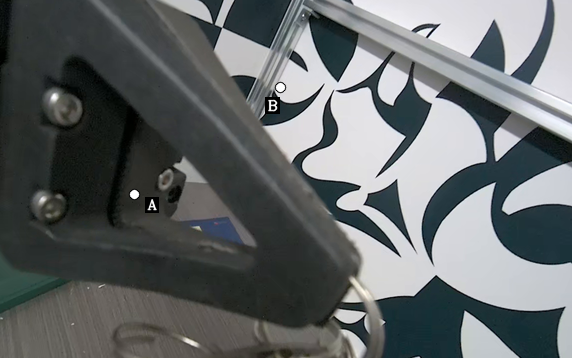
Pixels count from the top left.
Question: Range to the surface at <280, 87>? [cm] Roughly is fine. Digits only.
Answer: 78

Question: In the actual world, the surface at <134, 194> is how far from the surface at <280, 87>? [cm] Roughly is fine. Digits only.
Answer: 72

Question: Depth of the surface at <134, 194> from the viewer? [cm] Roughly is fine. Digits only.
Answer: 9

